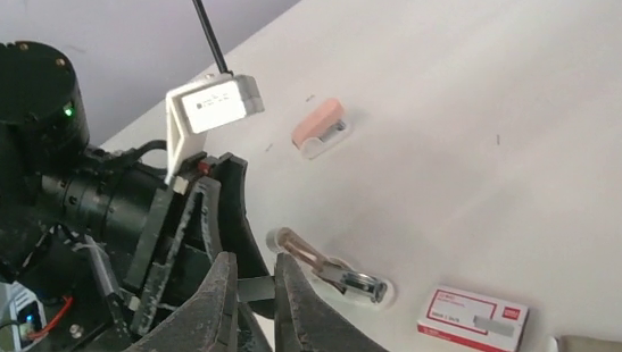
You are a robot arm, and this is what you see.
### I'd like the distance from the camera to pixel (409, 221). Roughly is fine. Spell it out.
four hundred forty-two millimetres

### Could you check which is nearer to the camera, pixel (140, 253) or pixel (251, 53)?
pixel (140, 253)

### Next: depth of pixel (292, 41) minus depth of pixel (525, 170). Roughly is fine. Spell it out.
two hundred ninety-three millimetres

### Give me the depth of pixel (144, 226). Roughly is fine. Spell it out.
two hundred seventy-eight millimetres

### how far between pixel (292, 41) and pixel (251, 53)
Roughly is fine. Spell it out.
sixty-seven millimetres

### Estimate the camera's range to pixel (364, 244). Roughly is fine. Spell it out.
four hundred forty-two millimetres

